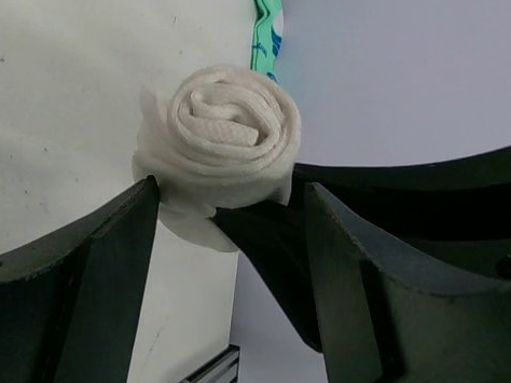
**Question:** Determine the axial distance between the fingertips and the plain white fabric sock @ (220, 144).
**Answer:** Approximately 0.3 inches.

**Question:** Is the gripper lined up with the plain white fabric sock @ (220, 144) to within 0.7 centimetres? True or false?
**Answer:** False.

